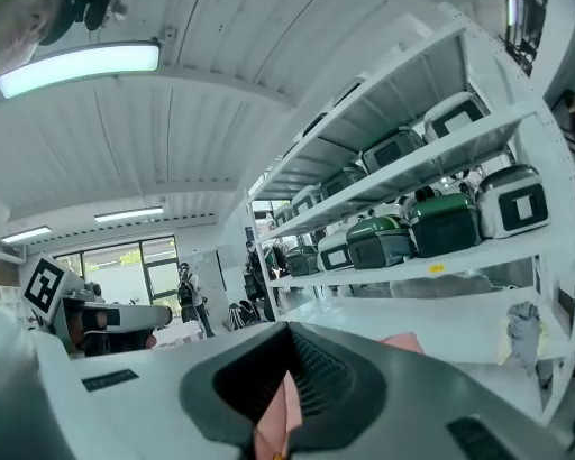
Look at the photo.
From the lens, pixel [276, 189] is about 157.7 centimeters away.
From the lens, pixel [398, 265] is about 66.9 centimeters away.
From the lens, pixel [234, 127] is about 191.4 centimeters away.
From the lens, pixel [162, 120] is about 140.5 centimeters away.
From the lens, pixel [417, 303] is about 96.5 centimeters away.
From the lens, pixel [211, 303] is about 350.1 centimeters away.
